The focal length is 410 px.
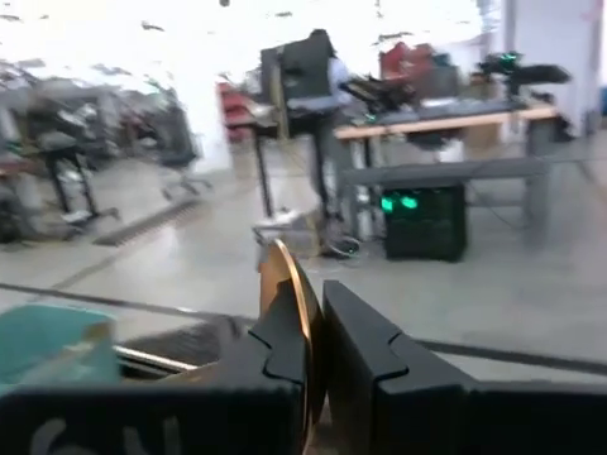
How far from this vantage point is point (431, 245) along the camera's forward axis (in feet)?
8.80

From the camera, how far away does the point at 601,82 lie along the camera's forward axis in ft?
15.19

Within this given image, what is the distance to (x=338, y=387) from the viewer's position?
0.280ft

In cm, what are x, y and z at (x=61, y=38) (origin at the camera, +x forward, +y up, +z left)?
(457.4, 222.9, 285.2)

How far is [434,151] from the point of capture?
9.558 feet

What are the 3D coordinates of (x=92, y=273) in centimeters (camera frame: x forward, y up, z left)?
(317.2, -37.4, 170.3)

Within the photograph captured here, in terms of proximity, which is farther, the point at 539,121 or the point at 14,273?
the point at 14,273

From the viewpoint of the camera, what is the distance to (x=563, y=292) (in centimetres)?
216.3

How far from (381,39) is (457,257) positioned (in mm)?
2686

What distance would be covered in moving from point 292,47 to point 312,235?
4.555 ft

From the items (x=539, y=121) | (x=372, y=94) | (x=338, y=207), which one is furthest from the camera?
(x=338, y=207)

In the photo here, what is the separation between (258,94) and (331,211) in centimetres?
113.4

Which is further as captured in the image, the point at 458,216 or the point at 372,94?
the point at 372,94

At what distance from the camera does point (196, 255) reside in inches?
129.33

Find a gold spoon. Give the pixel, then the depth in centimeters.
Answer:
(306, 307), 8.4 centimeters

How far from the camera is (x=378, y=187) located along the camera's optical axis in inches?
108.08

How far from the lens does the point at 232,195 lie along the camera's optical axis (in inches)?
198.49

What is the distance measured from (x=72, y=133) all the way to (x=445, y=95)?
373.6 centimetres
